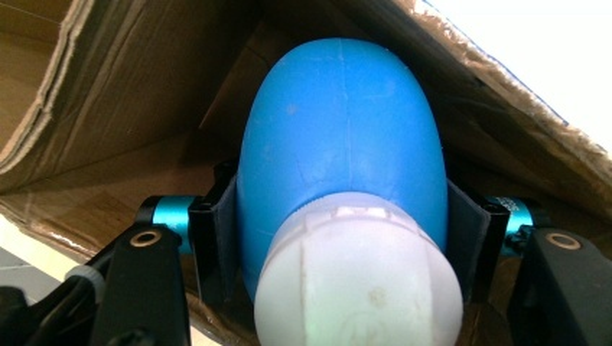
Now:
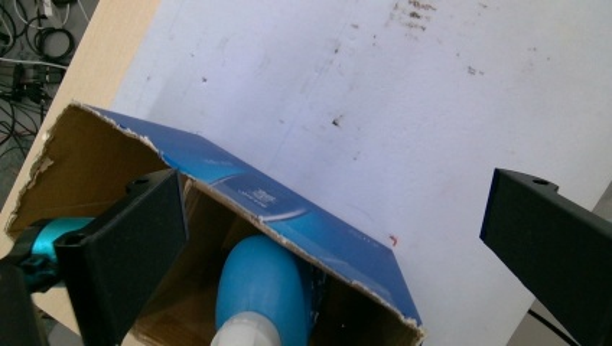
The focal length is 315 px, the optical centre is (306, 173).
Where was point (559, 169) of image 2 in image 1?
out of view
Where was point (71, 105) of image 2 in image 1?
out of view
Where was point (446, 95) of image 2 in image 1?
out of view
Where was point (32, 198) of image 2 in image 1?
out of view
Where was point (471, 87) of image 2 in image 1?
out of view
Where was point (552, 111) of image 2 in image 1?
out of view
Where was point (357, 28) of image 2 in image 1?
out of view
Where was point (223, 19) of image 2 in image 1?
out of view
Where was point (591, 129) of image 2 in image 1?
out of view
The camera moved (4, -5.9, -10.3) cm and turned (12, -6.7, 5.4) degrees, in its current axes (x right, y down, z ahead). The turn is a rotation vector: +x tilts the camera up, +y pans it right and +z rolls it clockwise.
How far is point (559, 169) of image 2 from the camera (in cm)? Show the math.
In image 1: out of view, so can't triangulate
Depth by eye ≈ 30.1 cm
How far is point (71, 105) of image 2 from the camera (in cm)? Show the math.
In image 1: out of view, so can't triangulate
Depth by eye ≈ 19.1 cm
